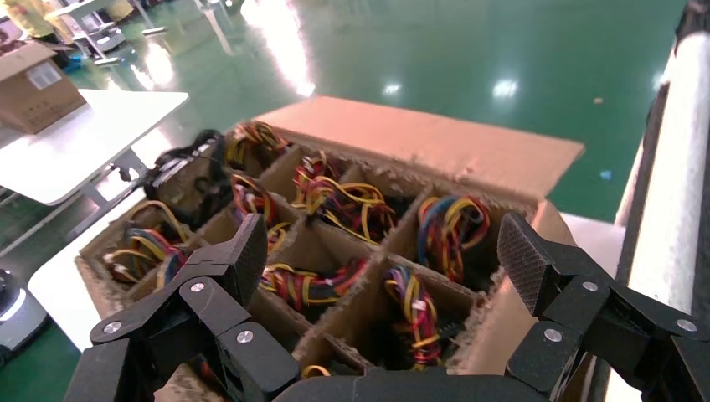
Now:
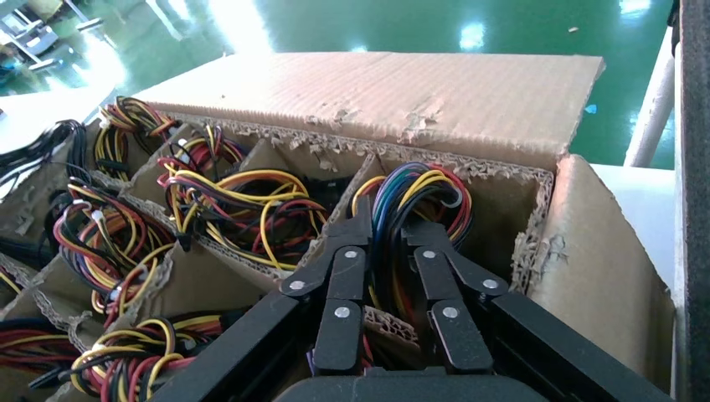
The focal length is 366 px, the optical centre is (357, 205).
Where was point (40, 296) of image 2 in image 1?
[204, 242]
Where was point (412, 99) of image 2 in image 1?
[459, 153]
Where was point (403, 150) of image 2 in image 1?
[451, 185]
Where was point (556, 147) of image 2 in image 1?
[539, 196]
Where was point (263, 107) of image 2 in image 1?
[359, 144]
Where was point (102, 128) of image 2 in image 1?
[237, 139]
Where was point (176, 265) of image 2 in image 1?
[298, 234]
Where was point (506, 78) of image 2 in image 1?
[519, 149]
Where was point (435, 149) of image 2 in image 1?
[470, 187]
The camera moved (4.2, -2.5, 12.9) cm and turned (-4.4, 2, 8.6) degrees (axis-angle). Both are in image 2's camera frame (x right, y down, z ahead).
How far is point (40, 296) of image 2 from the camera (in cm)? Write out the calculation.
Match in image 1: (204, 242)
Lens distortion: small
With the camera's turn undone = (204, 242) rotated by (4.4, -2, -8.6) degrees = (195, 238)
Shift in x = 195 − 40 = 155 px
Pixels from centre = 195 − 357 = -162 px
Depth = (focal length × move right − pixels from centre × move ahead) ÷ shift = (366 × 4.2 − (-162) × 12.9) ÷ 155 = (1537.2 − (-2089.8)) ÷ 155 = 3627 ÷ 155 = 23.4 cm
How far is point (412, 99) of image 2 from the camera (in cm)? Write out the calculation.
Match in image 1: (459, 153)
Lens distortion: small
With the camera's turn undone = (459, 153) rotated by (4.4, -2, -8.6) degrees = (436, 111)
Shift in x = 436 − 412 = 24 px
Pixels from centre = 436 − 357 = 79 px
Depth = (focal length × move right − pixels from centre × move ahead) ÷ shift = (366 × 4.2 − 79 × 12.9) ÷ 24 = (1537.2 − 1019.1) ÷ 24 = 518.1 ÷ 24 = 21.6 cm
